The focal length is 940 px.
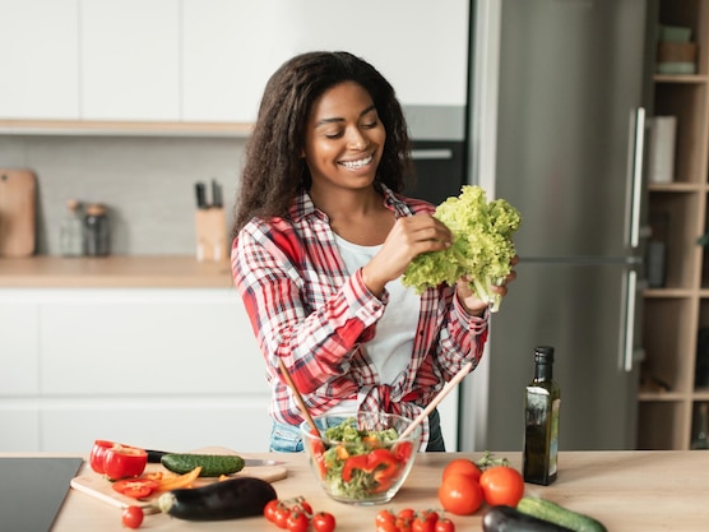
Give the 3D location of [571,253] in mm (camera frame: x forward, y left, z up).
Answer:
(3201, -745, 44)

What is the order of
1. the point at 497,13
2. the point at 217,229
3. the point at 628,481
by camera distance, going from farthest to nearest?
the point at 217,229, the point at 497,13, the point at 628,481

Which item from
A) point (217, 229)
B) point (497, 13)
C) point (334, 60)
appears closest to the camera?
point (334, 60)

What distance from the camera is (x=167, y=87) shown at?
334 centimetres

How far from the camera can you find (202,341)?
3.18 m

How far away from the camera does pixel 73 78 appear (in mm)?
3315

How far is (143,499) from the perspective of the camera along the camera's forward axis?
138 cm

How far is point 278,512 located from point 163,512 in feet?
0.54

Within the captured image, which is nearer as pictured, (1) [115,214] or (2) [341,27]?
(2) [341,27]

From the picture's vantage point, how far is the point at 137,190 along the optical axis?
381 cm

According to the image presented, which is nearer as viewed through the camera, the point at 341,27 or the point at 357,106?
the point at 357,106

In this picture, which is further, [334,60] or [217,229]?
[217,229]

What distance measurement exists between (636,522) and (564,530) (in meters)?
0.18

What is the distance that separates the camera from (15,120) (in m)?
3.36

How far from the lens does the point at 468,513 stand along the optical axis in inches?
52.8

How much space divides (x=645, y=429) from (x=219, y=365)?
1748mm

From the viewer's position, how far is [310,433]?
1400 millimetres

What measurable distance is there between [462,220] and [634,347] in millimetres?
1986

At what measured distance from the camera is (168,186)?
3.81m

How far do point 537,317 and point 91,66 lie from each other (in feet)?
5.88

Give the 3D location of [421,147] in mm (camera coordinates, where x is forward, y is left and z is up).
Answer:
(3257, -233, 413)

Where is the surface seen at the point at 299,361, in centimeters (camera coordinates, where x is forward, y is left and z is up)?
(157, 9, -16)

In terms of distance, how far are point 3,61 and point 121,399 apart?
1.26 m
